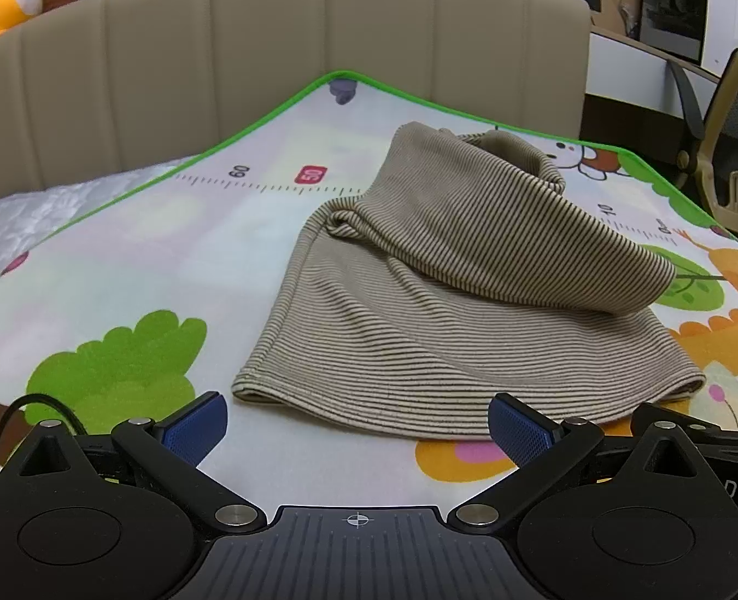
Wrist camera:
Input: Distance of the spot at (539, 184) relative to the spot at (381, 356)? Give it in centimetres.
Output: 16 centimetres
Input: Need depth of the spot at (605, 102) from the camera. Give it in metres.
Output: 0.79 metres
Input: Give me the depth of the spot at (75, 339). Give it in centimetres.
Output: 27 centimetres
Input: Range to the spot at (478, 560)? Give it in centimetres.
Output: 5 centimetres
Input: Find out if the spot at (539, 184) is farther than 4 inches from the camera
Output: Yes
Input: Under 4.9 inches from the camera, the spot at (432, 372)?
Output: No
